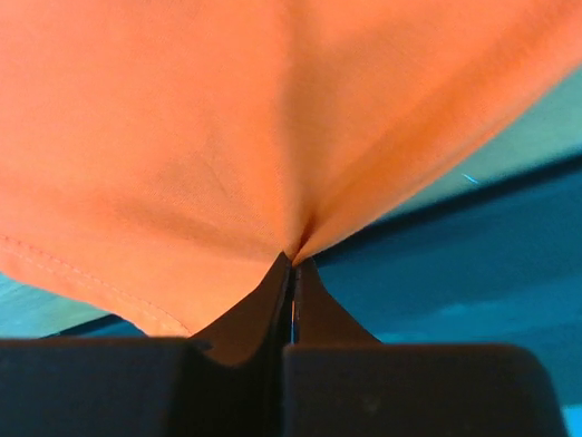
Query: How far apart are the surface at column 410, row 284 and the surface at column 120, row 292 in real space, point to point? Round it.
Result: 0.11 m
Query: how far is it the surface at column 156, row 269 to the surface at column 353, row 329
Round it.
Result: 0.10 m
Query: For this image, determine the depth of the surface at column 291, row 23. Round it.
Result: 0.10 m
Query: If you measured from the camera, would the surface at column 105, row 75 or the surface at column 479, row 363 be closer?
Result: The surface at column 479, row 363
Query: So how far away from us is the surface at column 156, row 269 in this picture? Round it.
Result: 0.17 m
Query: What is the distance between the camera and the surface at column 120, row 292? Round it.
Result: 0.18 m
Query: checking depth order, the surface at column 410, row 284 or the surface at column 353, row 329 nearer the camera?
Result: The surface at column 353, row 329
